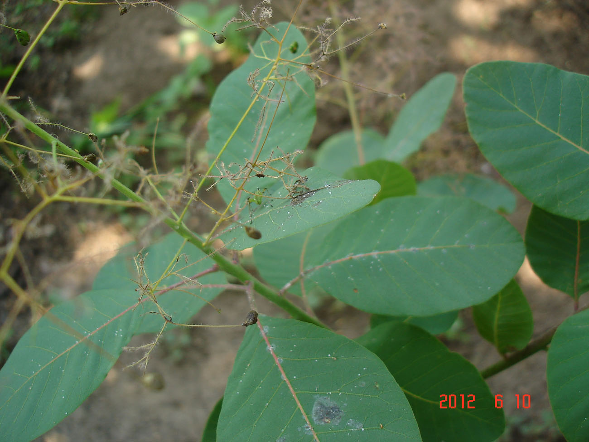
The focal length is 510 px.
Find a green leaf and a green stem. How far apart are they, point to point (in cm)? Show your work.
Green leaf: pixel (418, 256), depth ≈ 14.0 cm
Green stem: pixel (520, 354), depth ≈ 15.8 cm
Difference across the image ≈ 4.8 cm
Depth difference = 15.8 - 14.0 = 1.8 cm
Straight-line distance = sqrt(difference across the image^2 + depth difference^2) = sqrt(4.8^2 + 1.8^2) = 5.1 cm
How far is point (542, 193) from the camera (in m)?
0.132
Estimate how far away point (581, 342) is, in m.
0.125
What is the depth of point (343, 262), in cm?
14.6
